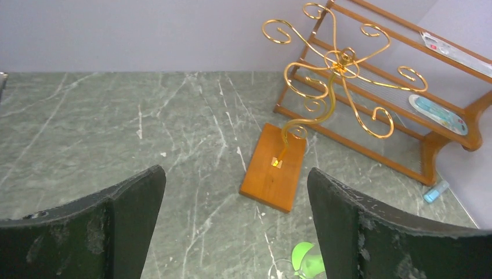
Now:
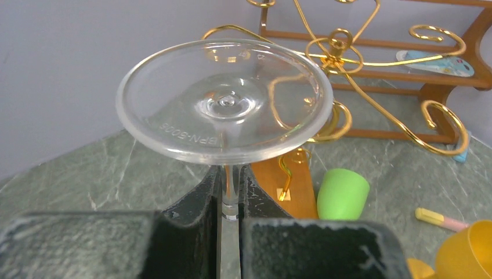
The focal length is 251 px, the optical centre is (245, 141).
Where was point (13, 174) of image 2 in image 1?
[93, 71]
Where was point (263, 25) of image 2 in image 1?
[313, 33]
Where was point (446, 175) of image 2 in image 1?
[410, 206]
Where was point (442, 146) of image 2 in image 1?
[419, 185]
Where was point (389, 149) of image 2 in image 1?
[374, 169]
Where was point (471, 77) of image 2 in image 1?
[461, 136]
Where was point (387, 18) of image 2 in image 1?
[420, 67]
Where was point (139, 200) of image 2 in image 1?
[172, 124]
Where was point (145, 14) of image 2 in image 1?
out of view
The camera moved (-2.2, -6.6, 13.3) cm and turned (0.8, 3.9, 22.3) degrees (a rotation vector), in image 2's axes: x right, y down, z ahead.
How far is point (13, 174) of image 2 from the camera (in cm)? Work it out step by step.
In image 1: (93, 71)
Lens distortion: small
Corrected for the turn = (93, 71) rotated by (-0.8, -3.9, -22.3) degrees = (54, 140)
Shift in x = 54 − 13 = 41 px
Pixels from centre = 54 − 245 = -191 px
Depth = (focal length × move right − pixels from centre × move ahead) ÷ shift = (251 × (-2.2) − (-191) × 13.3) ÷ 41 = (-552.2 − (-2540.3)) ÷ 41 = 1988.1 ÷ 41 = 48.5 cm
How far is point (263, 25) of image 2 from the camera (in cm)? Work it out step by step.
In image 1: (313, 33)
Lens distortion: small
Corrected for the turn = (313, 33) rotated by (-0.8, -3.9, -22.3) degrees = (251, 24)
Shift in x = 251 − 263 = -12 px
Pixels from centre = 251 − 245 = 6 px
Depth = (focal length × move right − pixels from centre × move ahead) ÷ shift = (251 × (-2.2) − 6 × 13.3) ÷ (-12) = (-552.2 − 79.8) ÷ (-12) = -632 ÷ (-12) = 52.7 cm
